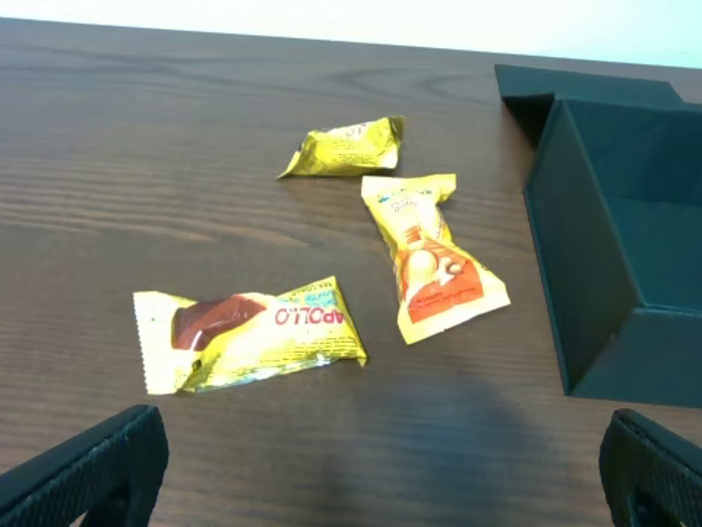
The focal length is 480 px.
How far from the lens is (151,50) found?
532 mm

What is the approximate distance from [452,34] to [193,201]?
0.39 meters

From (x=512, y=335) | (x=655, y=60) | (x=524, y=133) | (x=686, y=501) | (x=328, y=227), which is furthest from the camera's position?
(x=655, y=60)

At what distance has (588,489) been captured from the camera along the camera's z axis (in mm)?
212

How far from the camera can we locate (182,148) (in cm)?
39.9

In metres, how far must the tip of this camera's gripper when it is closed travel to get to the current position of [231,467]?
0.15

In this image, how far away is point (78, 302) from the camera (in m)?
0.29

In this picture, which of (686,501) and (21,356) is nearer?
(686,501)

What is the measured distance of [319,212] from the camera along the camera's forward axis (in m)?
0.35

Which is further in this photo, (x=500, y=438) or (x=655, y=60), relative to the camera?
(x=655, y=60)

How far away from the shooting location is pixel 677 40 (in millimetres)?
538

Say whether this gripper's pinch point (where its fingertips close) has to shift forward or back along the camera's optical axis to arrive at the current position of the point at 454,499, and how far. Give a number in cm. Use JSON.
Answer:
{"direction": "forward", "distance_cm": 11.5}

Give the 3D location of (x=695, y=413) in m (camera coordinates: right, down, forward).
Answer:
(0.182, 0.079, 0.238)

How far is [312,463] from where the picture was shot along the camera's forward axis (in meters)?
0.22

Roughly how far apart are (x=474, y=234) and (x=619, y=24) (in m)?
0.40

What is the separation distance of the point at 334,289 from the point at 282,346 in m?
0.04

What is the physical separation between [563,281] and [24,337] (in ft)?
0.99

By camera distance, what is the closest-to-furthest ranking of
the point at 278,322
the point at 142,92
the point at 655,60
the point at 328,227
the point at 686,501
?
the point at 686,501, the point at 278,322, the point at 328,227, the point at 142,92, the point at 655,60

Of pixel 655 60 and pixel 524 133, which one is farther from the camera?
pixel 655 60

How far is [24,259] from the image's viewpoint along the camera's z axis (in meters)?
0.31

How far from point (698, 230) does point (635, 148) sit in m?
0.08

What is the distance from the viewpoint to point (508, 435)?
23.0 cm

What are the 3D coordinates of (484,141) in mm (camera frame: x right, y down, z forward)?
(120, -109, 419)

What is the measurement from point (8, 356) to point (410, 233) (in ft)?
0.76

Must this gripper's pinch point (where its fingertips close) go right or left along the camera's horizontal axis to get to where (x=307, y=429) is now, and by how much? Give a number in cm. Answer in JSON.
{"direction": "left", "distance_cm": 2.6}

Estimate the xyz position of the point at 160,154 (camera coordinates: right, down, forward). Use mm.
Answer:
(-154, -88, 393)

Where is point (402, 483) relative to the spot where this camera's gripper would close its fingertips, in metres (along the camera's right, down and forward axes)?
(0.019, 0.067, 0.120)
